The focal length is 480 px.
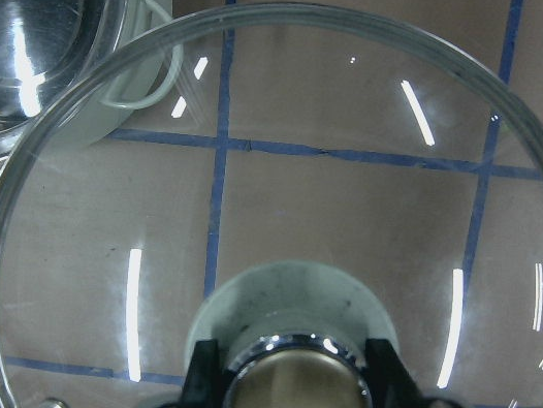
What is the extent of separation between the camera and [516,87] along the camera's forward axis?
0.415m

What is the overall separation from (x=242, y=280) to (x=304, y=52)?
11.87 inches

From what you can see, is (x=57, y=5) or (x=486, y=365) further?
(x=486, y=365)

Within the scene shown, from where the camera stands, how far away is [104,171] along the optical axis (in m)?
0.430

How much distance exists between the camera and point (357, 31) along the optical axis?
177 mm

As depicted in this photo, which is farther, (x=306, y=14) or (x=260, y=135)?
(x=260, y=135)

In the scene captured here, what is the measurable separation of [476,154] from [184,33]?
33.4cm

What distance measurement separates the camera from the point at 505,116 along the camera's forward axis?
0.617 ft

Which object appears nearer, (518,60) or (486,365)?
(518,60)

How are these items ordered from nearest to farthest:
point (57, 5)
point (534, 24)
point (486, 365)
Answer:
point (57, 5) → point (534, 24) → point (486, 365)

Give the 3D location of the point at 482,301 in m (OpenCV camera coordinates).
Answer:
(0.197, 0.091, 0.458)

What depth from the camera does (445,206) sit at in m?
0.438

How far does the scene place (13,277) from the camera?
45.1 centimetres

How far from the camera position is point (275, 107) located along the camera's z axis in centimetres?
41.9

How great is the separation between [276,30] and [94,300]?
30.0 cm

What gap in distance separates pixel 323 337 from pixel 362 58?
32.5cm

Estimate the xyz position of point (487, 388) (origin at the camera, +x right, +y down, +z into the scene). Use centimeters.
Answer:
(21.0, 18.0, 47.7)

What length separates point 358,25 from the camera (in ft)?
0.577

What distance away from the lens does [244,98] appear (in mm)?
417

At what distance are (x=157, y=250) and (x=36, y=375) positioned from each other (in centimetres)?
18.1

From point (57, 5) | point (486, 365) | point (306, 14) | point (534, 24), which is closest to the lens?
point (306, 14)

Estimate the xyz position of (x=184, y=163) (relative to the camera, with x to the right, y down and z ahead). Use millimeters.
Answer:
(-78, -36, 429)

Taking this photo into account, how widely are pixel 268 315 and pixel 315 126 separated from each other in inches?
11.68
